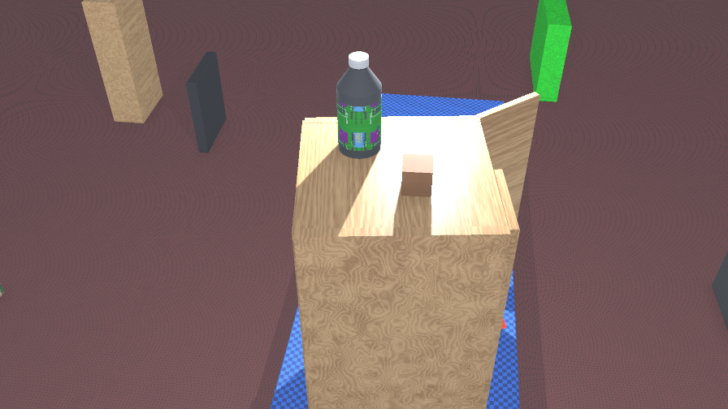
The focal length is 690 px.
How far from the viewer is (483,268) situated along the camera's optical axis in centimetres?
98.9

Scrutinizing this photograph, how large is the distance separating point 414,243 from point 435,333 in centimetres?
19.7

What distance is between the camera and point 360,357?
1115mm

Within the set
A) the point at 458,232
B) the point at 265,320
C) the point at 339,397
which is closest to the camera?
the point at 458,232

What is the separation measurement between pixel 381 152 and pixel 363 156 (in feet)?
0.111

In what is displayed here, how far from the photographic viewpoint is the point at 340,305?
1.035 metres

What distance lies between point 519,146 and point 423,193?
357 millimetres

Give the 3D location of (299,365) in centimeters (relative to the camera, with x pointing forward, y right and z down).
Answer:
(155.9, -14.6, 36.6)

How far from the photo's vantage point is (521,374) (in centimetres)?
266.5

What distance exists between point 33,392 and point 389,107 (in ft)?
5.637

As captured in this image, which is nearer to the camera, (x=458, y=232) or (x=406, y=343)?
(x=458, y=232)

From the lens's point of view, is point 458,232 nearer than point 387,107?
Yes

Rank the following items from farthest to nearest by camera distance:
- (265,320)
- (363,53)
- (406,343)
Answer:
(265,320) > (406,343) > (363,53)

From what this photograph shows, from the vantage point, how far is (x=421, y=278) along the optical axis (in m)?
1.001

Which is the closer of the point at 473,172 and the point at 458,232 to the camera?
the point at 458,232

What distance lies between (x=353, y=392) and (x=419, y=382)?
0.379ft

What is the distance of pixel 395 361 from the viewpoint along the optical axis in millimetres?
1124

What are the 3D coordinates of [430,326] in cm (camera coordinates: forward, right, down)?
(106.9, 10.3, 19.0)

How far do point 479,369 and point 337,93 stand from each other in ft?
1.672

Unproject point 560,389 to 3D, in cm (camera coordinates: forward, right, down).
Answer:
(261.3, 74.5, 70.2)

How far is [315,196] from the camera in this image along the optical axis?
1012 millimetres

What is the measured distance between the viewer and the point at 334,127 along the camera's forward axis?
1.153 meters

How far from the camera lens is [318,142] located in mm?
1120
